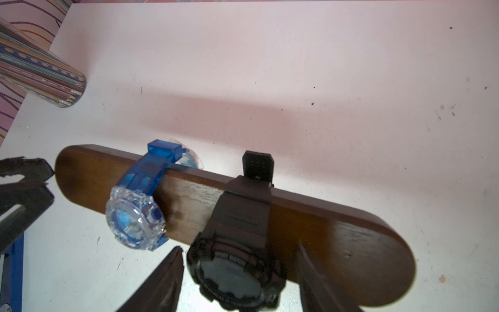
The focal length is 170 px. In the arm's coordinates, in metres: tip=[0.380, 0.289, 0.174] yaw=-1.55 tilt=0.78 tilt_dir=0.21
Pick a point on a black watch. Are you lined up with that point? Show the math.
Black watch: pixel (235, 267)
Where the gripper would land if it went straight down: (242, 255)
Offset right in the picture ≈ 0.001 m
Offset up in the picture ≈ 0.000 m
Picture right, in the arm's axes = (cos(yaw), sin(yaw)) = (cos(-1.55), sin(-1.55)) = (0.021, -1.000)
Picture up, in the arm's axes = (-sin(yaw), cos(yaw)) = (1.000, 0.021)
Move = offset right · picture right + offset up · picture up = 0.001 · (0.021, -1.000) + 0.000 · (1.000, 0.021) = (0.000, -0.001) m
Goal = tip + move = (0.380, 0.289) + (0.000, -0.001) = (0.380, 0.288) m
Length of the move = √(0.000² + (-0.001)²) = 0.001 m
Lined up (within 0.02 m)? 0.001 < 0.02, so yes
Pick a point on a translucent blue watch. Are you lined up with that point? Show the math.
Translucent blue watch: pixel (134, 219)
Where the gripper would land if it went straight down: (242, 255)
Offset right in the picture ≈ -0.063 m
Offset up in the picture ≈ 0.016 m
Picture right, in the arm's axes = (cos(yaw), sin(yaw)) = (cos(-1.55), sin(-1.55)) = (0.021, -1.000)
Picture up, in the arm's axes = (-sin(yaw), cos(yaw)) = (1.000, 0.021)
Move = offset right · picture right + offset up · picture up = -0.063 · (0.021, -1.000) + 0.016 · (1.000, 0.021) = (0.015, 0.063) m
Goal = tip + move = (0.380, 0.289) + (0.015, 0.063) = (0.395, 0.352) m
Length of the move = √(0.015² + 0.063²) = 0.065 m
Lined up (within 0.02 m)? 0.065 ≥ 0.02, so no
